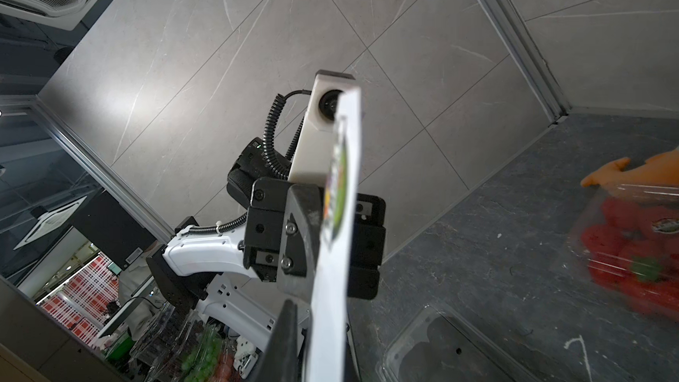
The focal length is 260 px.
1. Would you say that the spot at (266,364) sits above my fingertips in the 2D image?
no
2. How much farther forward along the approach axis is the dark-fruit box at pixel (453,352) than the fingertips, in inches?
6 in
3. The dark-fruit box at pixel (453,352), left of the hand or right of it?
right
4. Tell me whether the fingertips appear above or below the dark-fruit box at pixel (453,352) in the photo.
above
